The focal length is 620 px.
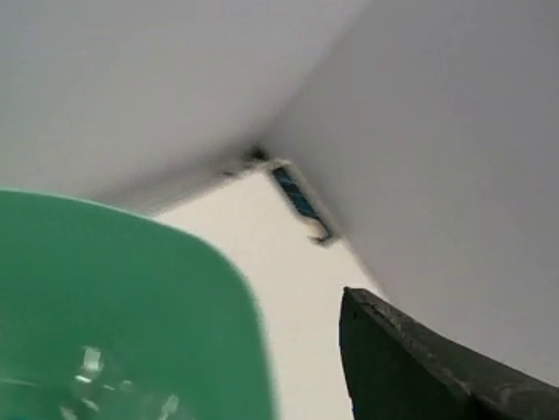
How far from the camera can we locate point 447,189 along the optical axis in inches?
24.49

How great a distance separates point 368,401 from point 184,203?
538 mm

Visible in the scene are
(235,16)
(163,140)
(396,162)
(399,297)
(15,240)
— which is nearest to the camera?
(15,240)

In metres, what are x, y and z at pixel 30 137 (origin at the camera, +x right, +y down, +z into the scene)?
(-0.175, -0.052, 0.421)

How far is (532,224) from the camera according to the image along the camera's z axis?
57.9 cm

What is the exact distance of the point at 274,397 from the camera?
298mm

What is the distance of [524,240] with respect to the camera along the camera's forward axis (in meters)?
0.588

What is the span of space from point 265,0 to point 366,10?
16.9 cm

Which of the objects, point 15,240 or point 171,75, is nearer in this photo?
point 15,240

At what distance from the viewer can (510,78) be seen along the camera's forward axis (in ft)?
1.793

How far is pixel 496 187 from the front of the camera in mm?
590

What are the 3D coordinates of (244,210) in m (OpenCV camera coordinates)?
(-0.040, 0.000, 0.686)

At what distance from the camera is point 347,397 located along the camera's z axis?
0.632m

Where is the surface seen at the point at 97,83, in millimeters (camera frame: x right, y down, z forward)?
(-126, -88, 419)

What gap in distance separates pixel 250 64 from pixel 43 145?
0.658ft

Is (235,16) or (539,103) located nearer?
(235,16)

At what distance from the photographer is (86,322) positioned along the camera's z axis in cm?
37.7

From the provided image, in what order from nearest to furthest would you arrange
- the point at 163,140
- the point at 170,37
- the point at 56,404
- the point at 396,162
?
the point at 56,404
the point at 170,37
the point at 163,140
the point at 396,162

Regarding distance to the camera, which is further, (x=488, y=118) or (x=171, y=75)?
(x=488, y=118)

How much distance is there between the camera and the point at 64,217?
310mm

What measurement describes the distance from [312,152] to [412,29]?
0.184m

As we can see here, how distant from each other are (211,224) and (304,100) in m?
0.174

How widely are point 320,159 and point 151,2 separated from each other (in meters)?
0.364
